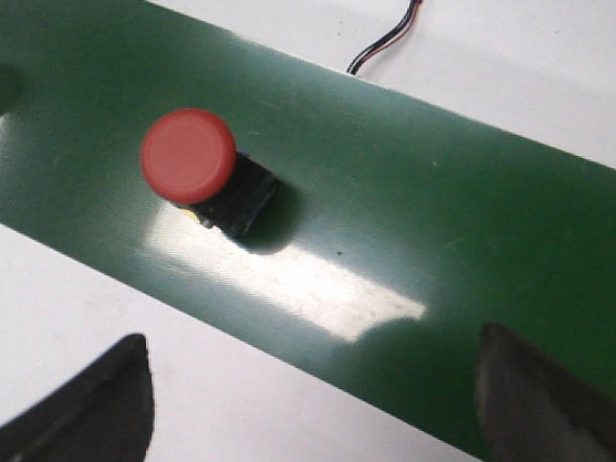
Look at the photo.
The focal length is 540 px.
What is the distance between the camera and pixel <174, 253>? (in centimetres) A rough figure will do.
28
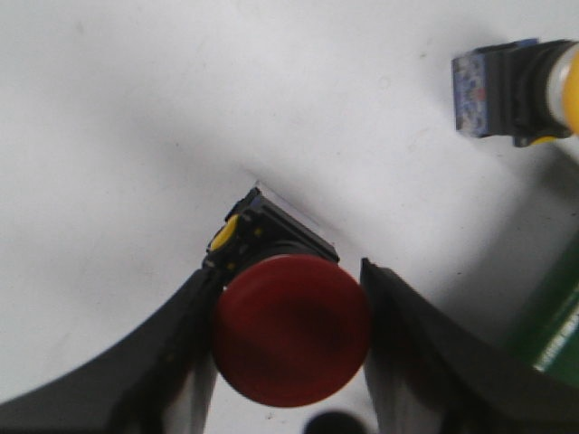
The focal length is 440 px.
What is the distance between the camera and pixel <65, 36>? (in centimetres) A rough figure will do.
17
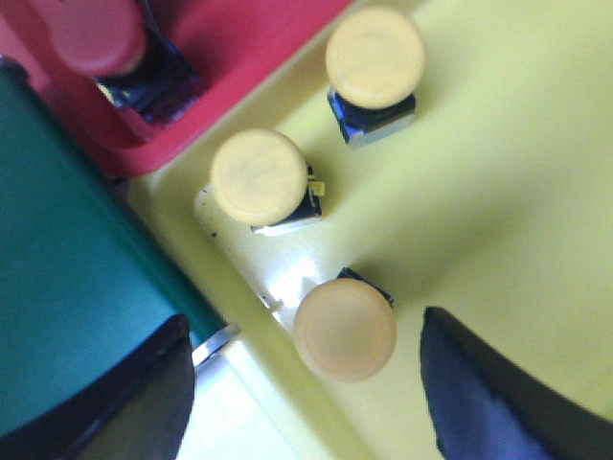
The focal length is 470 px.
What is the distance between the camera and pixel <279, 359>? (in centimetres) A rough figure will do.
23
